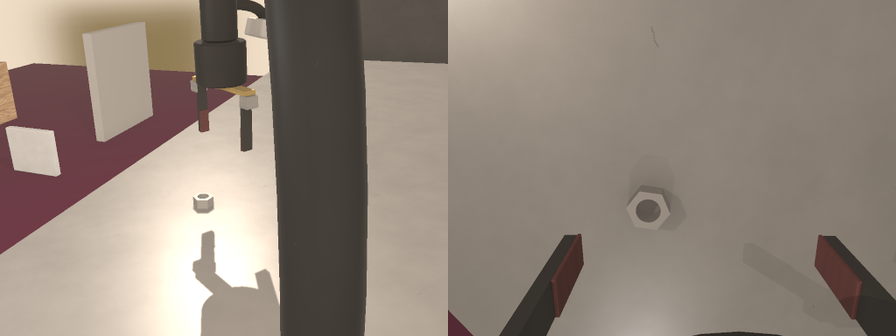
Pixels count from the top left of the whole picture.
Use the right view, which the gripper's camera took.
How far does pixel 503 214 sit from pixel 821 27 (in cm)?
24.5

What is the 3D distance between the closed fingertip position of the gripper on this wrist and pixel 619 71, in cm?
13.0

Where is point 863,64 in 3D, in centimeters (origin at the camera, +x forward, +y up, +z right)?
(21.4, 6.5, 11.9)

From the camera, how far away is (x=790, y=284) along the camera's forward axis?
0.258 metres

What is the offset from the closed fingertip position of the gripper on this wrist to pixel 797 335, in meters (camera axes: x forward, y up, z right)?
(0.133, -0.099, 0.088)

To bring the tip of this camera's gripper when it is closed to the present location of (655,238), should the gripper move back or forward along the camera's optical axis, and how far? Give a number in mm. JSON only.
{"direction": "forward", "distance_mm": 111}

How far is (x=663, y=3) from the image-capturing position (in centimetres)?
20.5

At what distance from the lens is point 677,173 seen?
23.4 cm

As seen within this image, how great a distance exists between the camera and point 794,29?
0.209 meters

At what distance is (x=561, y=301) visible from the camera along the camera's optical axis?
0.368 ft

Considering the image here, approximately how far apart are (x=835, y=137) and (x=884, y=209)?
0.066 m

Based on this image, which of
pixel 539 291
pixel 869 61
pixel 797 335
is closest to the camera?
pixel 539 291

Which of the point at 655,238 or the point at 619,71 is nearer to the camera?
the point at 619,71

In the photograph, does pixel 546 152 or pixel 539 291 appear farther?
pixel 546 152

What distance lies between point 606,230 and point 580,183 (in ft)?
0.127

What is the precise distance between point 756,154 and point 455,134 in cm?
20.2

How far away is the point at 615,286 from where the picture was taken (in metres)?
0.259

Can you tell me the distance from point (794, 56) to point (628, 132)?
0.380 feet

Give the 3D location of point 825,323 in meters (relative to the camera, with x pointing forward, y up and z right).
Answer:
(0.267, -0.121, 0.120)

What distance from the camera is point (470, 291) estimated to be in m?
0.262

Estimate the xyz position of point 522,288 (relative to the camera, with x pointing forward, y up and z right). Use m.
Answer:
(0.260, -0.091, -0.113)

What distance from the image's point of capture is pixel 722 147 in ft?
0.752

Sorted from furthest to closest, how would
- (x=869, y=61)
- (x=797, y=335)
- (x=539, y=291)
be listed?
1. (x=797, y=335)
2. (x=869, y=61)
3. (x=539, y=291)

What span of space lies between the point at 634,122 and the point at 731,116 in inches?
2.51

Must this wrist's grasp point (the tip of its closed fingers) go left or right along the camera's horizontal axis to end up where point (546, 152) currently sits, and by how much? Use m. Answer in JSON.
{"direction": "left", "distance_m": 0.096}

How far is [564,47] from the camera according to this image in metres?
0.213
